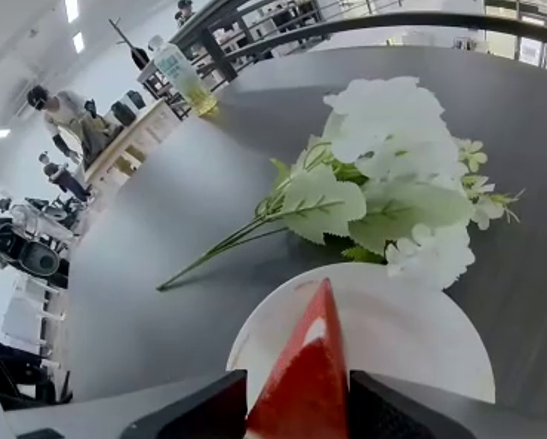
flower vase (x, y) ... no flower vase visible
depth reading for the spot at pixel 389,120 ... 9.1 centimetres
